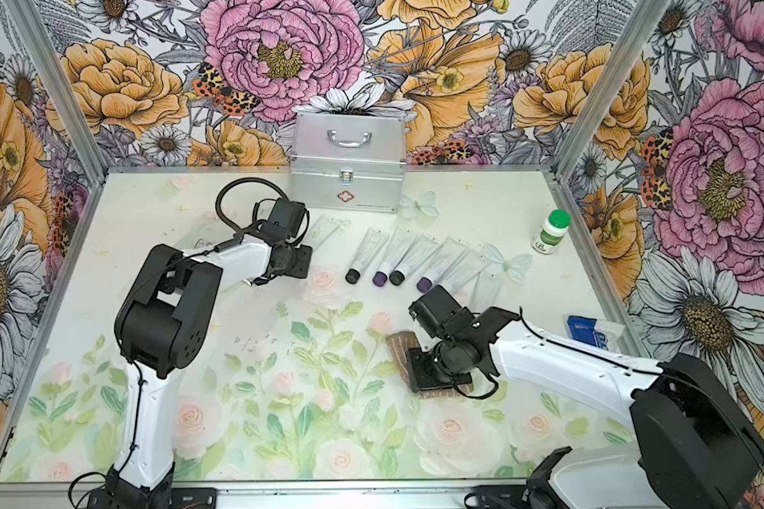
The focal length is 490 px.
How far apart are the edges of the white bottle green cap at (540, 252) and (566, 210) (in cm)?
10.7
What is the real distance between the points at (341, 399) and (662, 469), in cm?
51.4
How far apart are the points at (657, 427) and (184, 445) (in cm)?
68.3
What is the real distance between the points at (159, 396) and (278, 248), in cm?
29.2
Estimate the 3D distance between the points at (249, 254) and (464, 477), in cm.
50.9
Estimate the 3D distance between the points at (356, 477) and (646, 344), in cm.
65.0
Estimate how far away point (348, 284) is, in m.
1.023
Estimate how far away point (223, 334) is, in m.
0.952
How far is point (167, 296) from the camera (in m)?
0.615
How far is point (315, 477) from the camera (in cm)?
79.3
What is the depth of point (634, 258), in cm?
100.8
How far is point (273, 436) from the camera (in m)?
0.832
